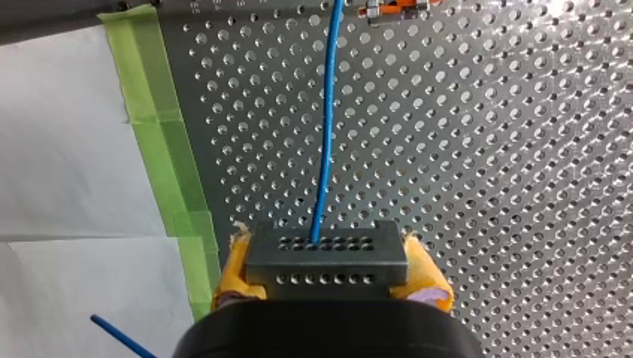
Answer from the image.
i need the depth for point (x=529, y=249)
(Unit: m)
Answer:
Its depth is about 0.434 m.
Give me the depth of point (x=93, y=146). (Unit: m)
Answer:
Depth: 0.439 m.
What distance is point (x=345, y=42) from the camera at? (Unit: m)
Answer:
I'd estimate 0.381 m.
